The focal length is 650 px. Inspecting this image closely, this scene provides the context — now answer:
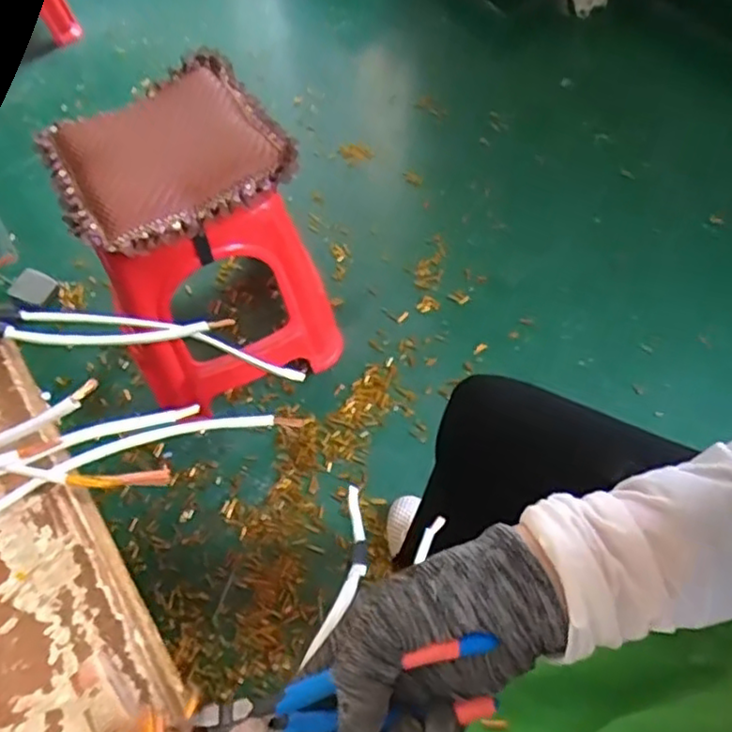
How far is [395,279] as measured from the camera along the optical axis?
1.42 metres

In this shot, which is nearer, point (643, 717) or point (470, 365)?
point (643, 717)

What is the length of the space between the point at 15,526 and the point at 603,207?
1371 millimetres

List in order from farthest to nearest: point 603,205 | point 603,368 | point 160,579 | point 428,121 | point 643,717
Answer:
point 428,121 > point 603,205 > point 603,368 > point 160,579 > point 643,717

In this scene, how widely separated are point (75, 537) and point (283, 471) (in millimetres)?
788

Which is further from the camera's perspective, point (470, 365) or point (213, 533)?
point (470, 365)

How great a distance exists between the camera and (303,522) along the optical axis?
1.15 m

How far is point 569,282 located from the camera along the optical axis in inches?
53.71

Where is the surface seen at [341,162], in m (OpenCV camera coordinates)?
(-0.061, -0.499, 1.602)

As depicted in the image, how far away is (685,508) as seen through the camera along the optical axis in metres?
0.31

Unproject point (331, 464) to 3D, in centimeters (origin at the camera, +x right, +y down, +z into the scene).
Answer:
(-6.3, 18.2, 120.8)

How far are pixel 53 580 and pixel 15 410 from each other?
0.440 ft

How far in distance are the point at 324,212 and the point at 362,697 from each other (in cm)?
135.7

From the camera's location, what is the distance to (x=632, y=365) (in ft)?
4.17

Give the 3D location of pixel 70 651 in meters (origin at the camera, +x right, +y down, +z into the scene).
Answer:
(-0.173, 0.167, 0.382)

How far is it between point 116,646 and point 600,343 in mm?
1140

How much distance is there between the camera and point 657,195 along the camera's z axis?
1.41 meters

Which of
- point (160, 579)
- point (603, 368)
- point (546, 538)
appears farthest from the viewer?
point (603, 368)

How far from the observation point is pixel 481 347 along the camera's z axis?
1.33m

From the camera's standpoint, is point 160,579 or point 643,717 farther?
point 160,579

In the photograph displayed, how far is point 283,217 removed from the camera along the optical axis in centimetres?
107.2

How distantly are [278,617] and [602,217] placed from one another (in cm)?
109.8

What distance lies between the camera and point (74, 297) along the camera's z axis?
1.44m
